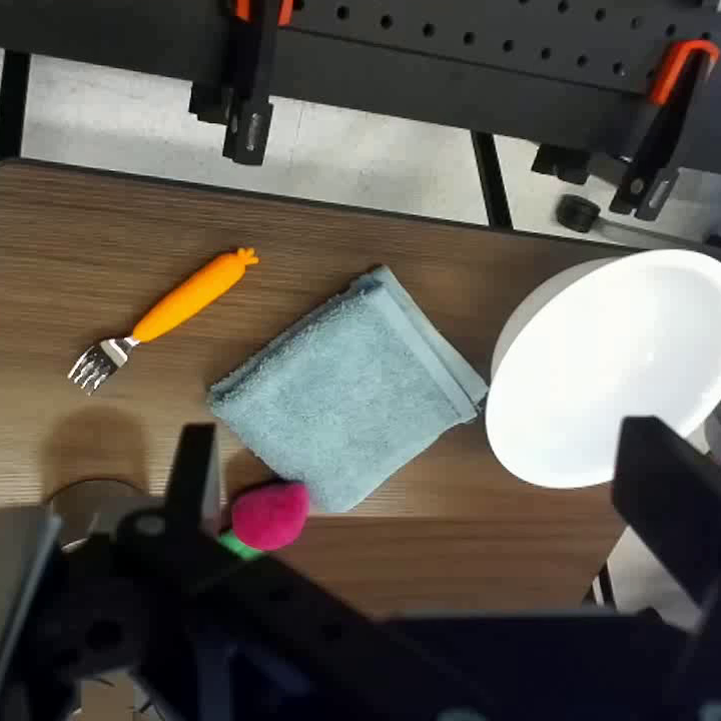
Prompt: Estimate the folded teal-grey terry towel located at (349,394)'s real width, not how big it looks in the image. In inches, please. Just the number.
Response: 6.8

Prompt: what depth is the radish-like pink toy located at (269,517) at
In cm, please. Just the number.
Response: 59.7

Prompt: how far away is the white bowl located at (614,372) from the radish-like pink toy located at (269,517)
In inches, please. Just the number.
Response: 12.2

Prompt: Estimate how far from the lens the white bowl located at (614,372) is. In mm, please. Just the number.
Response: 611

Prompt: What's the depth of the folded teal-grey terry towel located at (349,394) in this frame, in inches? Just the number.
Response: 22.3

